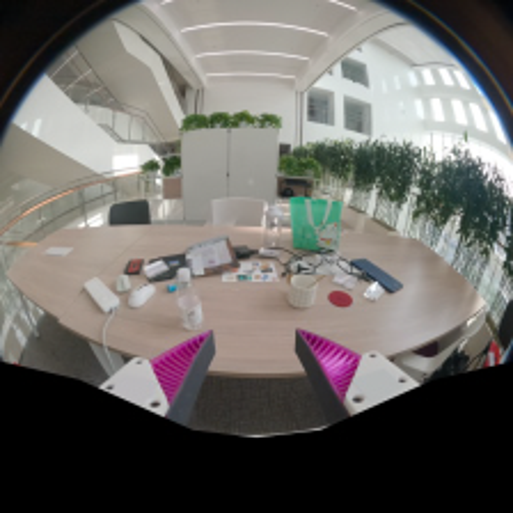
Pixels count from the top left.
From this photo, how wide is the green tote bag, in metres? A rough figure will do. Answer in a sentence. To fit around the green tote bag, the fingers should spread 0.24 m.
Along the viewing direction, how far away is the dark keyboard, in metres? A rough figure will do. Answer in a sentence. The distance from the camera to the dark keyboard is 0.79 m.
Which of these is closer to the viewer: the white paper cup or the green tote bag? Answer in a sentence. The white paper cup and the green tote bag differ in depth, and the closer of them is the white paper cup.
